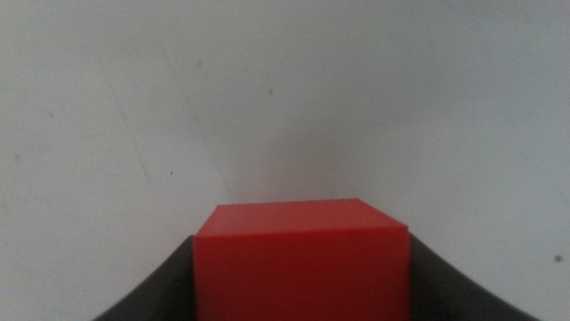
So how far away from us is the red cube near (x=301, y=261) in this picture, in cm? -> 9.8 cm, roughly.
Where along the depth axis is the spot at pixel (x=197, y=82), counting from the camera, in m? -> 0.155 m or so.
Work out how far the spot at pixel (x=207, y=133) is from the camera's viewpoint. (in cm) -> It's 15.6 cm away.
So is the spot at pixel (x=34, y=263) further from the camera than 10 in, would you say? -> nope
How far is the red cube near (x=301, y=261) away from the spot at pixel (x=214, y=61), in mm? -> Best guess: 92 mm.
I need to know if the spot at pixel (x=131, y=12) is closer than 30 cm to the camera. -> yep
